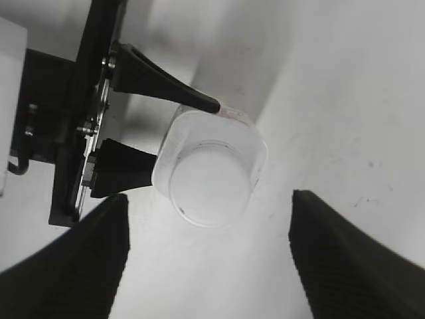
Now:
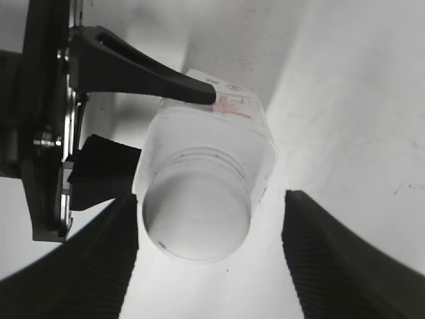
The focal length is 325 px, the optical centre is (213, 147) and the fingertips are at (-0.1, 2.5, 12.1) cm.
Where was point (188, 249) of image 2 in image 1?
[201, 214]
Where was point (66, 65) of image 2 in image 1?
[108, 71]
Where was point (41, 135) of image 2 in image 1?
[83, 123]
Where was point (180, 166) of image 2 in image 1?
[200, 151]
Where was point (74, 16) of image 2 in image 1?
[115, 35]
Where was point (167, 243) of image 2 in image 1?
[185, 209]
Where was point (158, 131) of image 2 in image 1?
[180, 127]
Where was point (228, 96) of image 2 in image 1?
[227, 110]
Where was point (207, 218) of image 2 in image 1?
[220, 190]
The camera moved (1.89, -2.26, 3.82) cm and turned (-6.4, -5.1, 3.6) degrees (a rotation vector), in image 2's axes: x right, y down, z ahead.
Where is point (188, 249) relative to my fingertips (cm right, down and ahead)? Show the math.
In image 1: (201, 214)
Lens distortion: small
Corrected for the turn = (201, 214) rotated by (6.4, 5.1, -3.6) degrees = (233, 177)
Shift in y = 177 - 249 = -72 px
Pixels from centre = 177 - 147 = 30 px
Depth = (focal length · move down - pixels from centre · move ahead) / shift = (325 · (-2.26) - 30 · 3.82) / (-72) = (-734.5 - 114.6) / (-72) = -849.1 / (-72) = 11.8 cm
Right of the camera = (x - centre x) · depth / focal length = (188 - 213) · 11.8 / 325 = -0.9 cm
Down from the camera = (y - centre y) · depth / focal length = (249 - 147) · 11.8 / 325 = 3.7 cm
Offset = (right, down, depth) - fingertips = (-0.9, 3.7, 11.8) - (-0.1, 2.5, 12.1) = (-0.8, 1.2, -0.3) cm
Between the fingers? yes
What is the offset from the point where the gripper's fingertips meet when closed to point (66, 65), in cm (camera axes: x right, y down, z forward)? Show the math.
In image 1: (108, 71)
Lens distortion: small
Corrected for the turn = (108, 71) rotated by (6.4, 5.1, -3.6) degrees = (131, 40)
Shift in x = 131 - 66 = 65 px
Pixels from centre = 131 - 213 = -82 px
Depth = (focal length · move right - pixels from centre · move ahead) / shift = (325 · 1.89 - (-82) · 3.82) / 65 = (614.25 - (-313.24)) / 65 = 927.49 / 65 = 14.3 cm
Right of the camera = (x - centre x) · depth / focal length = (66 - 213) · 14.3 / 325 = -6.5 cm
Down from the camera = (y - centre y) · depth / focal length = (65 - 147) · 14.3 / 325 = -3.6 cm
Offset = (right, down, depth) - fingertips = (-6.5, -3.6, 14.3) - (-0.1, 2.5, 12.1) = (-6.4, -6.1, 2.2) cm
Between the fingers? no
